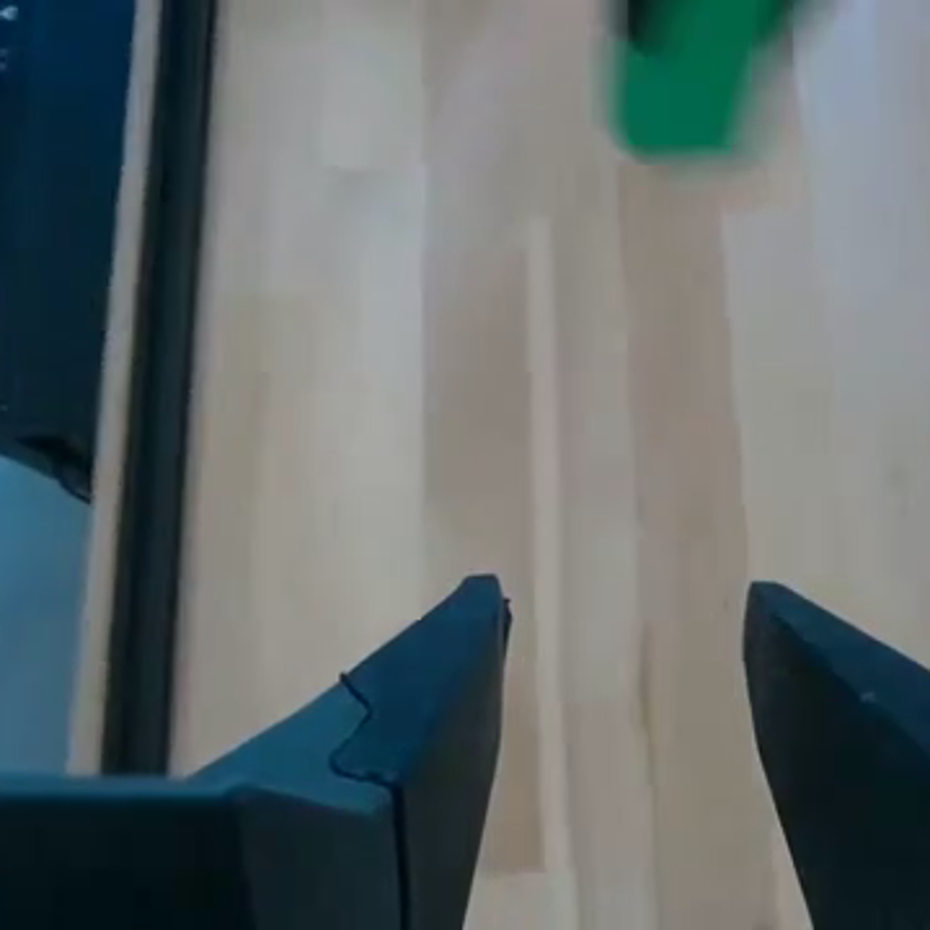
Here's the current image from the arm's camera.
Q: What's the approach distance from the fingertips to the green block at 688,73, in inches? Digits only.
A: 4.1
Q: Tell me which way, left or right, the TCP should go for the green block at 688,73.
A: right
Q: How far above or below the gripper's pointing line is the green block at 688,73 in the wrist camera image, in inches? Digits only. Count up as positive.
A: 3.0
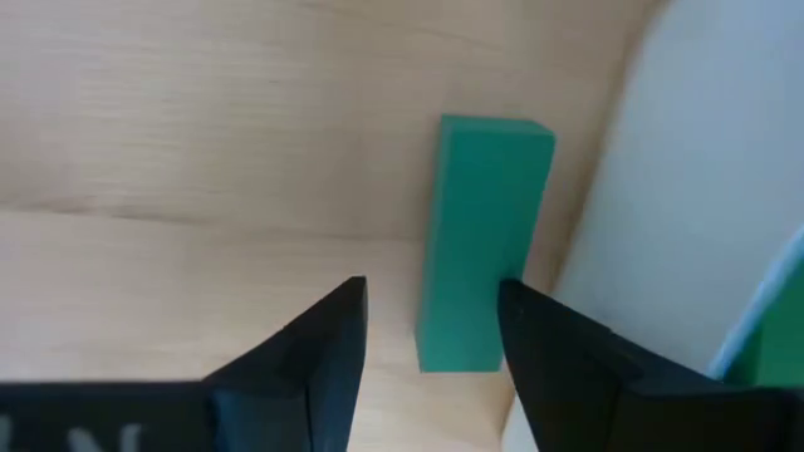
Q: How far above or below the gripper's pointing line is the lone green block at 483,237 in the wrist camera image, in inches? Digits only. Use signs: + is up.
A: 0.6
